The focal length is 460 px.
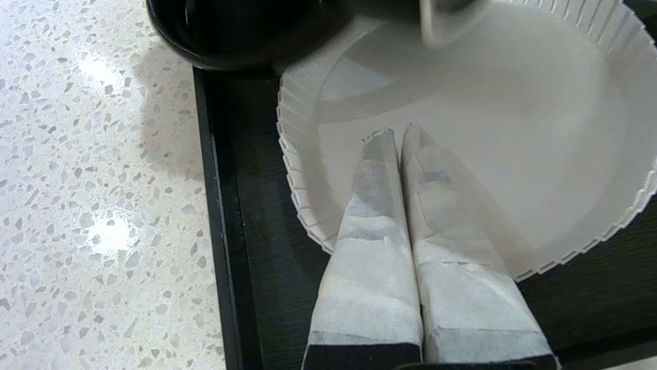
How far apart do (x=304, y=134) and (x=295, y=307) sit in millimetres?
50

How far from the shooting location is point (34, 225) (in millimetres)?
160

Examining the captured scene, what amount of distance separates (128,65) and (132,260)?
7.5 centimetres

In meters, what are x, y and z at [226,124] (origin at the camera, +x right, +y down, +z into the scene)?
(-0.034, -0.020, 0.153)

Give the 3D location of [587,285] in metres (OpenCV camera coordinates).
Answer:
(0.073, 0.028, 0.125)

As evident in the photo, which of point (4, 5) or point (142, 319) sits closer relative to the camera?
point (142, 319)

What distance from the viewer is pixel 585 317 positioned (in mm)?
122

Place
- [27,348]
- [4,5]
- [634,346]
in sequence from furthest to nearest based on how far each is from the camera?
[4,5], [27,348], [634,346]

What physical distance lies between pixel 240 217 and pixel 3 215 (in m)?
0.087

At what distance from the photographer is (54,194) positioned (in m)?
0.163

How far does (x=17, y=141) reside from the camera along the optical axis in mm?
173

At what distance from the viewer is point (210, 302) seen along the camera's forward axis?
0.143m

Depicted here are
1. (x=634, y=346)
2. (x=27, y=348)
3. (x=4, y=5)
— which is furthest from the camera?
(x=4, y=5)

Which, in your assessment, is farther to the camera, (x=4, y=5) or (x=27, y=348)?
(x=4, y=5)

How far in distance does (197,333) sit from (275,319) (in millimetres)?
26

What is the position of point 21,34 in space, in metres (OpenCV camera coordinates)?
(-0.124, -0.061, 0.189)

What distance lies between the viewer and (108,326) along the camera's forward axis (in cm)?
14.6

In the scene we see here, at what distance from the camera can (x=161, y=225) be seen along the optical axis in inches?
6.03

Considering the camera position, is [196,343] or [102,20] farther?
[102,20]

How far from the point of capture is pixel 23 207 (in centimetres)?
16.3

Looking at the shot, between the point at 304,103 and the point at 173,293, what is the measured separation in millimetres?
72

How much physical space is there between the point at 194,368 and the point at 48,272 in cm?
6.0

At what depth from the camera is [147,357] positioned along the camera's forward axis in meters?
0.141
